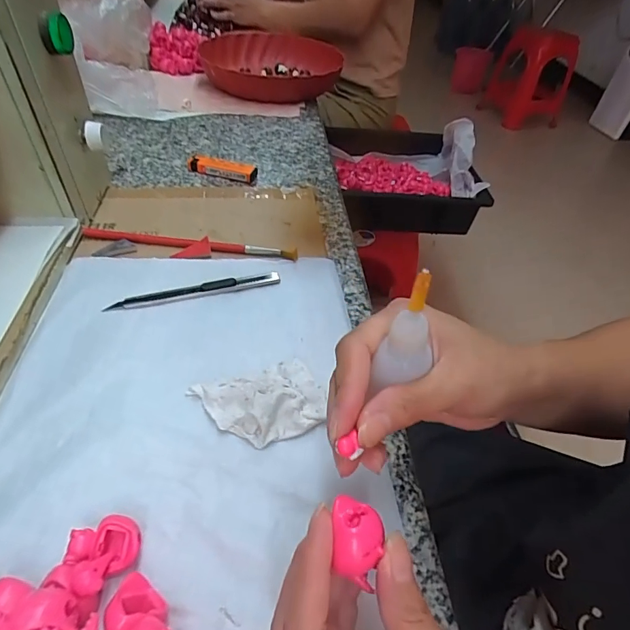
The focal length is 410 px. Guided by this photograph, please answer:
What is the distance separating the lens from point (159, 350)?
299mm

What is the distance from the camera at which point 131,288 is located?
334 mm

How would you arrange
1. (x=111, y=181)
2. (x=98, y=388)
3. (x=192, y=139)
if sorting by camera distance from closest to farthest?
(x=98, y=388), (x=111, y=181), (x=192, y=139)

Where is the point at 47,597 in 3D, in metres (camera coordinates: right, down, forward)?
(-0.109, 0.115, 0.169)

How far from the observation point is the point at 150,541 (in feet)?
0.696

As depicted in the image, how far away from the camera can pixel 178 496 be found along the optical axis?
0.744 ft

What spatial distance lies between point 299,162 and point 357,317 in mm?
279

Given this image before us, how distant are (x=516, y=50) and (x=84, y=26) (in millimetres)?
2538

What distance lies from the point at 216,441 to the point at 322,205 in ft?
0.992

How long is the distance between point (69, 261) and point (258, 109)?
16.32 inches

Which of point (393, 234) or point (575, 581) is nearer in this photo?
point (575, 581)

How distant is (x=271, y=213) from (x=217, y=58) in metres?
0.514

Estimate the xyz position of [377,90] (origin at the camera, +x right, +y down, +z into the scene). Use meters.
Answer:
(0.153, -0.546, 1.011)

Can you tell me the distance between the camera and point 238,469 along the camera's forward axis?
9.46 inches

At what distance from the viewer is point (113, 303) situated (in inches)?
12.78

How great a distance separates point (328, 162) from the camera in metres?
0.539

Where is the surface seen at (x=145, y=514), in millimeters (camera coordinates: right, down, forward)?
(-90, 106, 220)

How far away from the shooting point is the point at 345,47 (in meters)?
0.939

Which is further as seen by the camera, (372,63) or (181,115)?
(372,63)

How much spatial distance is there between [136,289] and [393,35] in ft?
3.485

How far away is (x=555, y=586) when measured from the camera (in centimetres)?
20.6

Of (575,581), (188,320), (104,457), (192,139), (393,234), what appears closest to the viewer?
(575,581)

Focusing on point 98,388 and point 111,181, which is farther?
point 111,181
